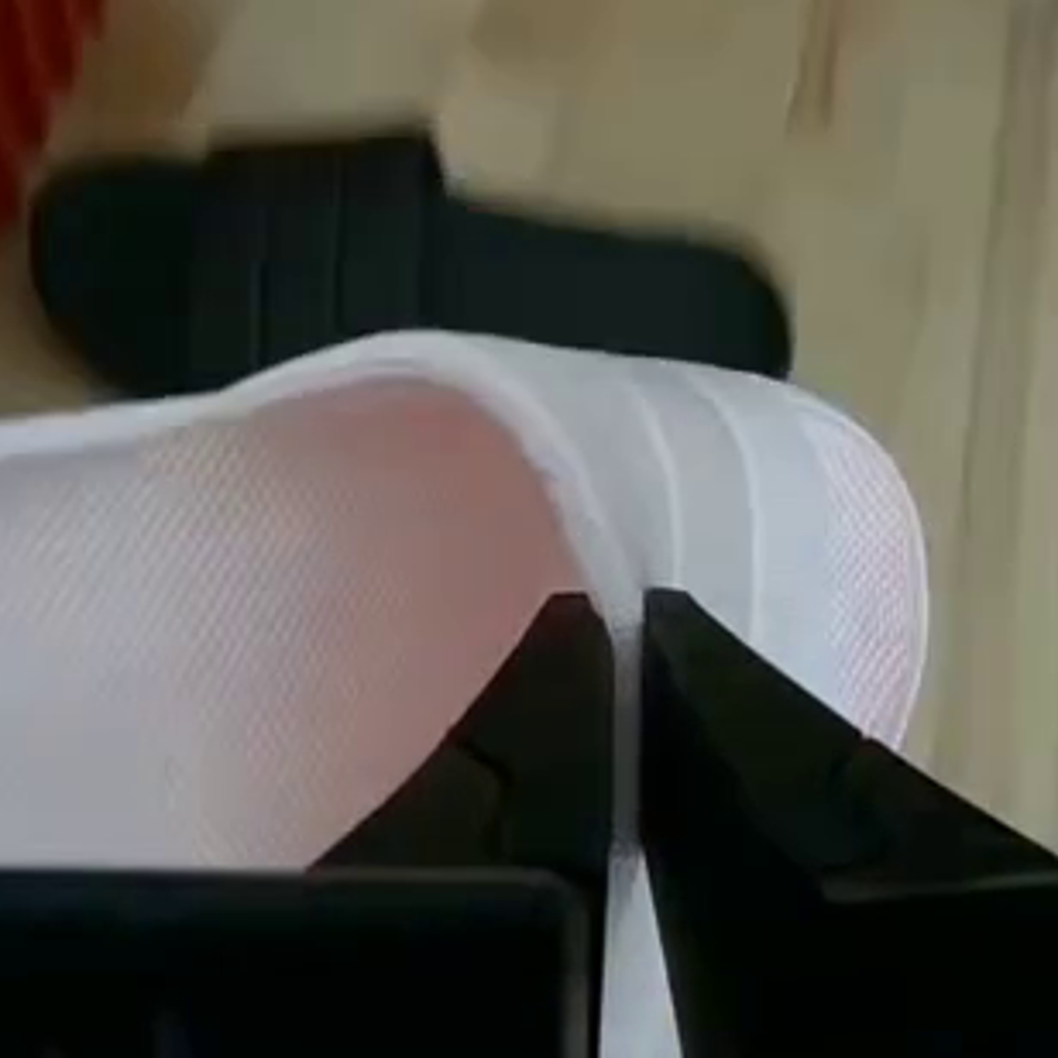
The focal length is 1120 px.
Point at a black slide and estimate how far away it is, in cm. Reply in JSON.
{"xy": [228, 262], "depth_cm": 35.6}
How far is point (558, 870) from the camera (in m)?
0.058
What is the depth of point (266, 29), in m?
0.457
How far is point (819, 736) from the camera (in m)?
0.073
